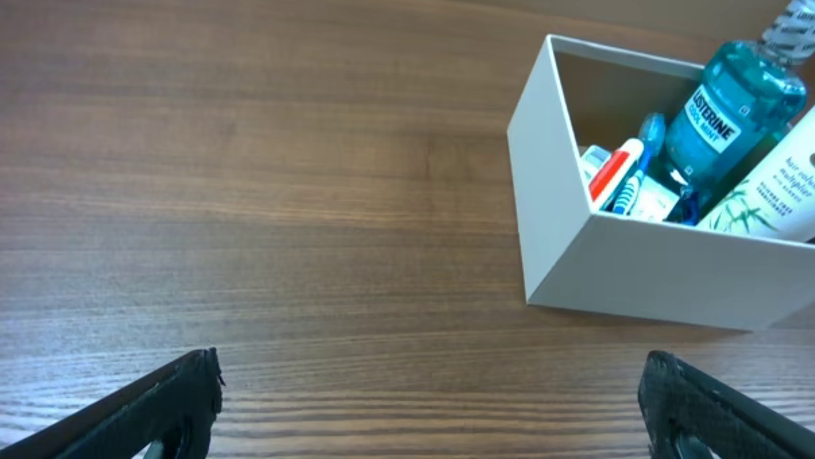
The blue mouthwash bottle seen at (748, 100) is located 33.1 cm from the end effector's fingertips.
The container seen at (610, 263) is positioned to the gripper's right.
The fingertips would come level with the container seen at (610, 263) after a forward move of 15.1 cm.
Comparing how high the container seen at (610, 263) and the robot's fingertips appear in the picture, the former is higher.
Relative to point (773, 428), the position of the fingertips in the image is higher.
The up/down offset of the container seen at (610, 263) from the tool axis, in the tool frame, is 6.7 cm down.
